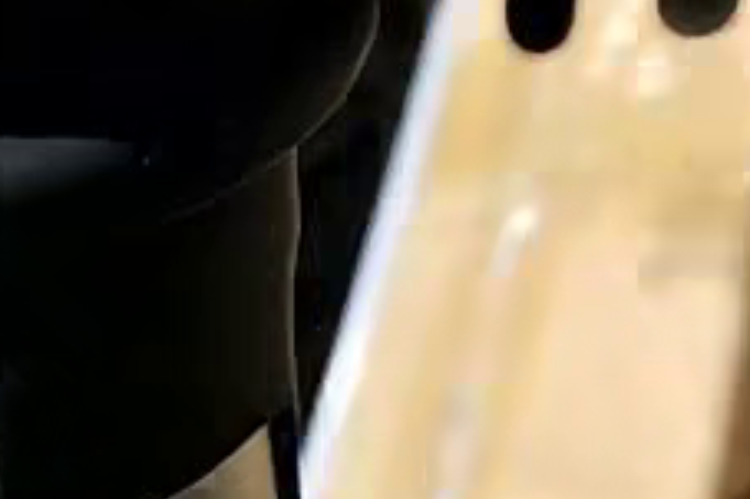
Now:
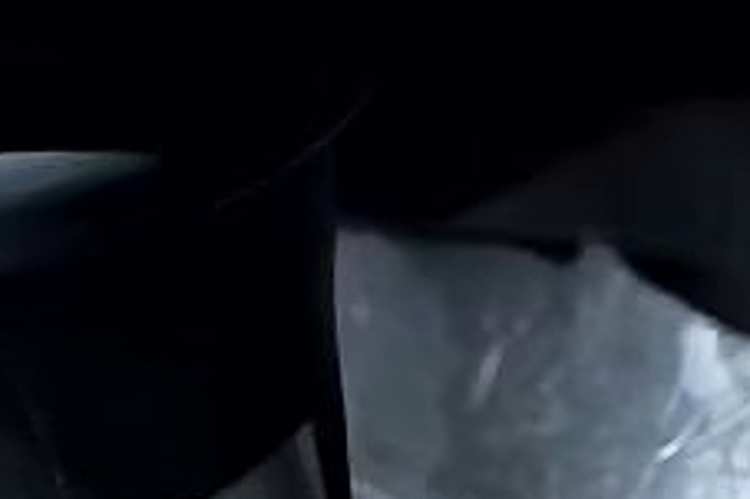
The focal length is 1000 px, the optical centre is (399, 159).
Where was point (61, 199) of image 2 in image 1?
on the gripper
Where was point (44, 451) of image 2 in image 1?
on the gripper
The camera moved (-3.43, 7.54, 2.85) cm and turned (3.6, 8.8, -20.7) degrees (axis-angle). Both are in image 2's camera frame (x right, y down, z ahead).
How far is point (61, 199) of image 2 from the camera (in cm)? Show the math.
In image 1: it moves with the camera, so can't triangulate
Depth by eye ≈ 6.6 cm
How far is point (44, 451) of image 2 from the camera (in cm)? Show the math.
In image 1: it moves with the camera, so can't triangulate
Depth by eye ≈ 7.1 cm
